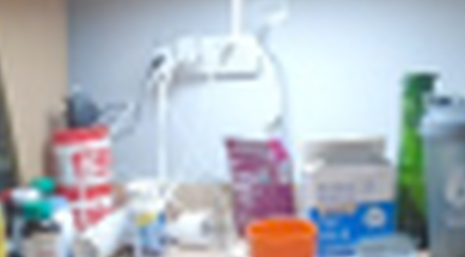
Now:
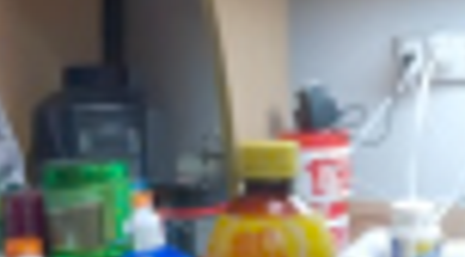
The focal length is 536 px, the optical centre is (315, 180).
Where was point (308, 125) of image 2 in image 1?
[73, 124]
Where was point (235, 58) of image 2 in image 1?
[12, 74]
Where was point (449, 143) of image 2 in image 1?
[206, 130]
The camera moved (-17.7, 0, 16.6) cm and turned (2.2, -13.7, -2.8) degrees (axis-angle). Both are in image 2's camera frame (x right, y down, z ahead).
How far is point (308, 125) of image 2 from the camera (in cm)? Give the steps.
In image 1: (73, 124)
Lens distortion: too large to triangulate
Depth: about 70.8 cm
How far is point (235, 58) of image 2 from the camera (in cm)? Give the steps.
In image 1: (12, 74)
Lens distortion: too large to triangulate
Depth: about 64.9 cm
